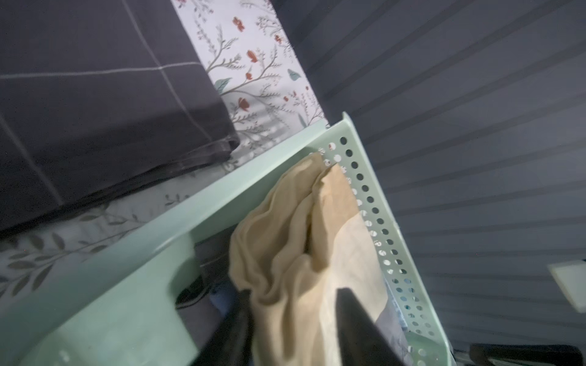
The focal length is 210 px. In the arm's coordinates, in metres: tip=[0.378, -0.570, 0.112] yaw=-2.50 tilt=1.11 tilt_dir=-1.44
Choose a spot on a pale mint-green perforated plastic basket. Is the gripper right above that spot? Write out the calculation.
Pale mint-green perforated plastic basket: pixel (102, 317)
Where the gripper would land: (276, 297)
Error right in the picture ≈ -0.058 m
Error up in the picture ≈ -0.011 m
Picture right, in the arm's axes = (cos(yaw), sin(yaw)) = (cos(-2.50), sin(-2.50)) = (-0.801, -0.598)
Picture up, in the arm's axes = (-sin(yaw), cos(yaw)) = (0.598, -0.801)
Move = error right × picture right + error up × picture up = -0.058 × (-0.801, -0.598) + (-0.011) × (0.598, -0.801) = (0.040, 0.043) m
New position = tip + move = (0.378, -0.570) + (0.040, 0.043) = (0.418, -0.527) m
Distance to move = √(0.040² + 0.043²) = 0.059 m
Lined up (within 0.02 m)? 0.059 ≥ 0.02, so no
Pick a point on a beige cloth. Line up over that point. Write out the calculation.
Beige cloth: pixel (300, 238)
Where the gripper would land: (276, 297)
Error right in the picture ≈ 0.023 m
Error up in the picture ≈ 0.031 m
Picture right, in the arm's axes = (cos(yaw), sin(yaw)) = (cos(-2.50), sin(-2.50)) = (-0.801, -0.598)
Picture up, in the arm's axes = (-sin(yaw), cos(yaw)) = (0.598, -0.801)
Move = error right × picture right + error up × picture up = 0.023 × (-0.801, -0.598) + 0.031 × (0.598, -0.801) = (0.000, -0.039) m
New position = tip + move = (0.378, -0.570) + (0.000, -0.039) = (0.378, -0.609) m
Distance to move = √(0.000² + (-0.039)²) = 0.039 m
Lined up already (within 0.02 m)? 0.039 ≥ 0.02, so no
